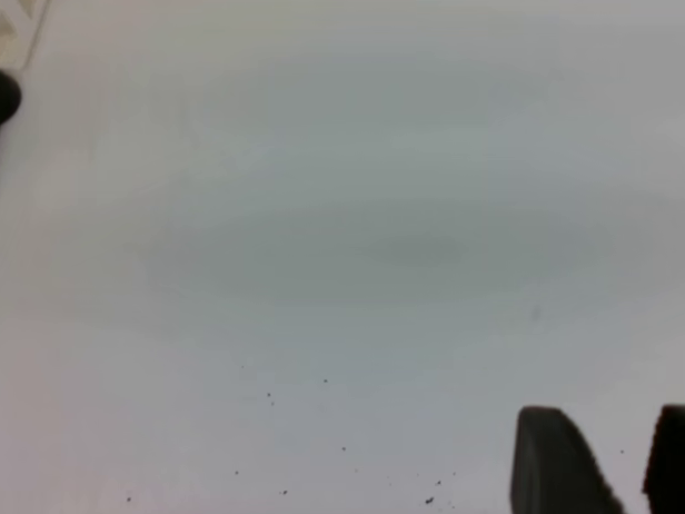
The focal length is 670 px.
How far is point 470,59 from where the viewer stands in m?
0.43

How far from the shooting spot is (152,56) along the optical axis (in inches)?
17.20

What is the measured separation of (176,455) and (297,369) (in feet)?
0.24

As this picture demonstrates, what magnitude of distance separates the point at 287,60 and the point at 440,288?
0.18 m

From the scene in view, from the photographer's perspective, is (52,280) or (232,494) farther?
(52,280)

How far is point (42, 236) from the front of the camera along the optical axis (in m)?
0.38

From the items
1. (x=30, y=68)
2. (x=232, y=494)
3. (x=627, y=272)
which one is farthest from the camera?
(x=30, y=68)

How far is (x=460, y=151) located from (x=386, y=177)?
4.7 cm

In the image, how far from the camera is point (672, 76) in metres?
0.42

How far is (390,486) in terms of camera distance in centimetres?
32.3

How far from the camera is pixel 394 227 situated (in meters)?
0.38

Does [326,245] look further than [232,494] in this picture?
Yes

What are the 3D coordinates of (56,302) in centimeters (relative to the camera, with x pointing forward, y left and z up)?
(36.5, 15.4, -2.4)

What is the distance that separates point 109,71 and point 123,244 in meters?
0.12

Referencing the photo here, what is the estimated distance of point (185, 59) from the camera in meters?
0.43

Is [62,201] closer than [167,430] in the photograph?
No

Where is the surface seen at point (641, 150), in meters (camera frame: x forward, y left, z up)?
(0.402, -0.174, 0.062)

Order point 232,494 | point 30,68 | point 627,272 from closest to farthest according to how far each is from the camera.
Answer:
point 232,494, point 627,272, point 30,68

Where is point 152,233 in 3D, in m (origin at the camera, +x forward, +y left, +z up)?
(0.382, 0.107, 0.013)

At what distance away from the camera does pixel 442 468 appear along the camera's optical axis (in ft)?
1.07

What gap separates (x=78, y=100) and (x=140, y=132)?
4.8 centimetres

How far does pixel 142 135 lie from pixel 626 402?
30.8 centimetres

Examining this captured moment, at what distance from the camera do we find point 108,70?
1.420 ft
